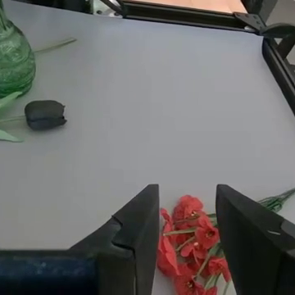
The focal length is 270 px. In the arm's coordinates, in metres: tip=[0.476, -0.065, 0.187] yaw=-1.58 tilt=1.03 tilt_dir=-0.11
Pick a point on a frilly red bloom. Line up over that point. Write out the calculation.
Frilly red bloom: at (191, 238)
Going straight down, the gripper lands at: (140, 284)
Gap right in the image ≈ 0.045 m
Gap up in the image ≈ 0.038 m
Image right, in the arm's axes = (cos(yaw), sin(yaw)) = (cos(-1.58), sin(-1.58)) = (-0.009, -1.000)
Image up, in the arm's axes = (-sin(yaw), cos(yaw)) = (1.000, -0.009)
Move = gap right * image right + gap up * image up = 0.045 * (-0.009, -1.000) + 0.038 * (1.000, -0.009) = (0.038, -0.045) m
New position = tip + move = (0.476, -0.065) + (0.038, -0.045) = (0.514, -0.110) m
Distance to move = sqrt(0.038^2 + (-0.045)^2) = 0.059 m
Lined up before moving (within 0.02 m)? 0.059 >= 0.02, so no
